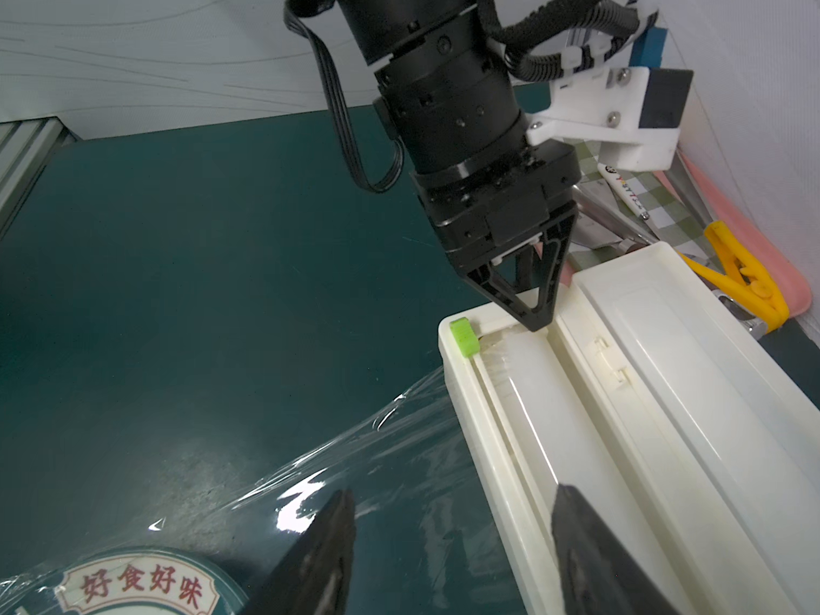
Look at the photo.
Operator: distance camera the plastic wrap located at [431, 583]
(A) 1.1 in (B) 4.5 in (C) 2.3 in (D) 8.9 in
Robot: D
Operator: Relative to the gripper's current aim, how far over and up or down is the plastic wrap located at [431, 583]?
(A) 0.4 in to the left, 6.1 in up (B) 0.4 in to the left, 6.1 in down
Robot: B
